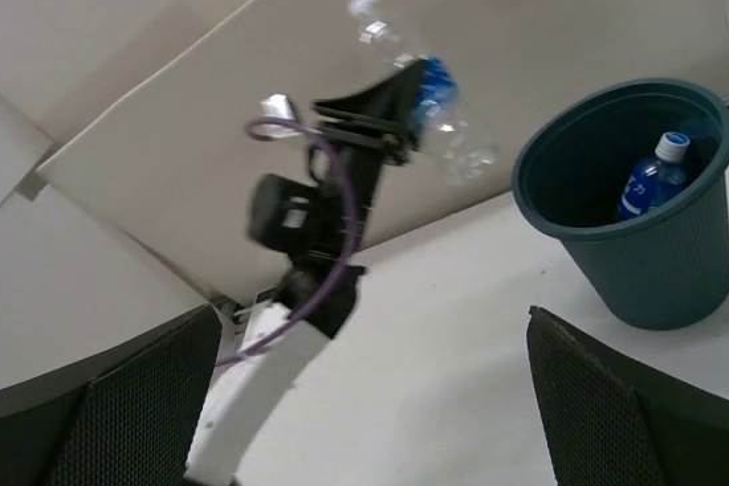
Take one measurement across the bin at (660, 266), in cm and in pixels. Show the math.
Physical size ~ 21.4 cm
Edges: (516, 200), (727, 206)
Size in pixels = sqrt((727 - 516)**2 + (206 - 200)**2) = 211 px
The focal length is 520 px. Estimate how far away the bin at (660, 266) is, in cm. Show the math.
Distance from the camera = focal length * physical size / size in pixels = 520 * 21.4 / 211 = 52.7 cm
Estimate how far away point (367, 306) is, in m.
1.022
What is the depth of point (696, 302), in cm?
61.4
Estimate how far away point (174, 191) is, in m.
1.029
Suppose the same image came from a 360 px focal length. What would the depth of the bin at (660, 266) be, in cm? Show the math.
Distance from the camera = focal length * physical size / size in pixels = 360 * 21.4 / 211 = 36.5 cm
